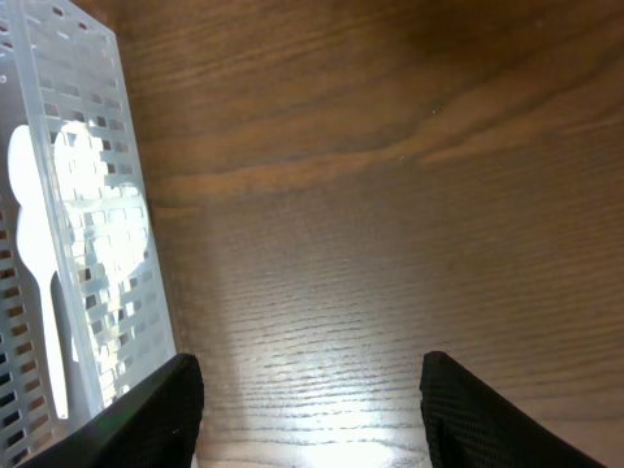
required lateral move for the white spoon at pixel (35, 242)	Left
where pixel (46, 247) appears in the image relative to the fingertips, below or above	Above
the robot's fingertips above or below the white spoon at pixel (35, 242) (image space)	Below
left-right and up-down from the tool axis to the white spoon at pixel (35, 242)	7.4 inches to the left, then 2.2 inches down
